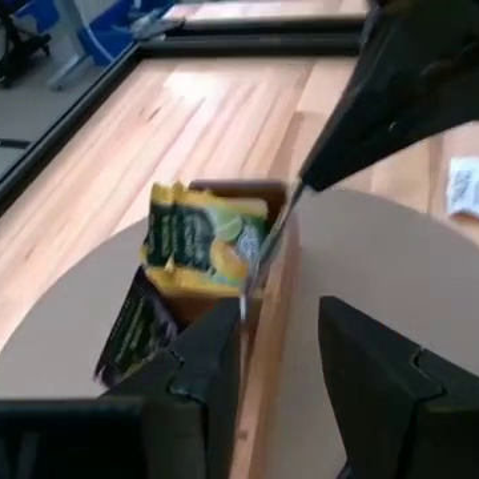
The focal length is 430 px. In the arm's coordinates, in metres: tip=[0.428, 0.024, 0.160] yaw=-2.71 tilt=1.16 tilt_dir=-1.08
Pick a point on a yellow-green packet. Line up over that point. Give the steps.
Yellow-green packet: at (198, 240)
Spot straight below the gripper: below the picture
Error right in the picture: about -0.049 m
Error up in the picture: about 0.127 m
Picture right, in the arm's axes = (cos(yaw), sin(yaw)) = (cos(-2.71), sin(-2.71)) = (-0.908, -0.418)
Picture up, in the arm's axes = (-sin(yaw), cos(yaw)) = (0.418, -0.908)
Move = error right * picture right + error up * picture up = -0.049 * (-0.908, -0.418) + 0.127 * (0.418, -0.908) = (0.098, -0.095) m
New position = tip + move = (0.428, 0.024) + (0.098, -0.095) = (0.526, -0.071) m
Length of the move = sqrt(0.098^2 + (-0.095)^2) = 0.136 m
Lined up to begin with (within 0.02 m)? 0.136 >= 0.02, so no
